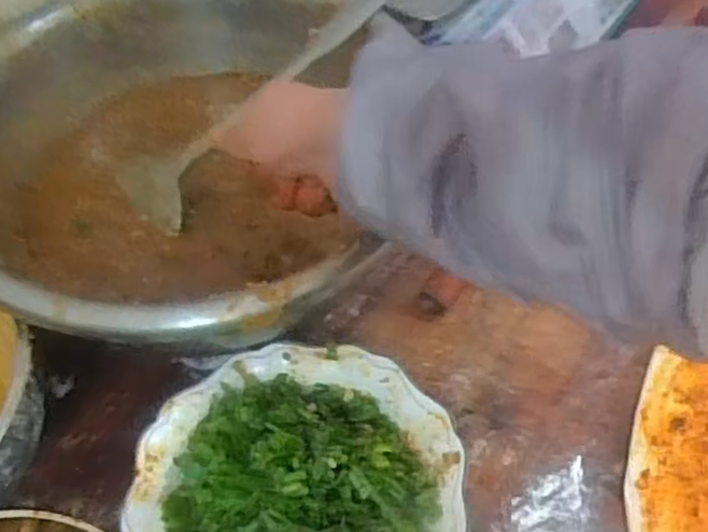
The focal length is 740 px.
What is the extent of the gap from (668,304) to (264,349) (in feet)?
0.969

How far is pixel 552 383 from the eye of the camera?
1.667 ft

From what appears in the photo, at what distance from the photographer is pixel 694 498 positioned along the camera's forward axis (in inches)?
17.49

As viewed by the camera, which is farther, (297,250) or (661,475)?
(297,250)

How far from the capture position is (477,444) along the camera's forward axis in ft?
1.584

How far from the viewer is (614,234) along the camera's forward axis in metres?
0.261

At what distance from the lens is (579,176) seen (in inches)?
10.70

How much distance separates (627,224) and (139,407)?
1.230ft

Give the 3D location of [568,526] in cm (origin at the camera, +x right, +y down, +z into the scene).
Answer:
(13.5, 16.4, 44.5)

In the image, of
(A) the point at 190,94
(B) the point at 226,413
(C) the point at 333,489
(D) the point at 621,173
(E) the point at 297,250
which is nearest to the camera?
(D) the point at 621,173

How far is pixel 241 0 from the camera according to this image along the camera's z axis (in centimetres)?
61.0

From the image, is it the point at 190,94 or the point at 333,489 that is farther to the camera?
the point at 190,94

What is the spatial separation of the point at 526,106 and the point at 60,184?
0.394 m

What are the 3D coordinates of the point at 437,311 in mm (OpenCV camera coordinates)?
(62, 35, 545)

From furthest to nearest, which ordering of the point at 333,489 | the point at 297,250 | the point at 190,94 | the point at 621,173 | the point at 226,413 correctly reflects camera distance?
1. the point at 190,94
2. the point at 297,250
3. the point at 226,413
4. the point at 333,489
5. the point at 621,173

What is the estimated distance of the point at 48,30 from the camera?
1.881 feet

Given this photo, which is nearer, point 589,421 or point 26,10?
point 589,421

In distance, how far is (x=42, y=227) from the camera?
0.549 meters

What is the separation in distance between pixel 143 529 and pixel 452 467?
0.183 metres

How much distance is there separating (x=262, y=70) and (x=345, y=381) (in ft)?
0.938

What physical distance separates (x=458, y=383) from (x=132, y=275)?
0.235m

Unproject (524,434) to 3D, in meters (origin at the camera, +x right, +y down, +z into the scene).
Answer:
(0.115, 0.113, 0.484)

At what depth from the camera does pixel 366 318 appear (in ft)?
1.815
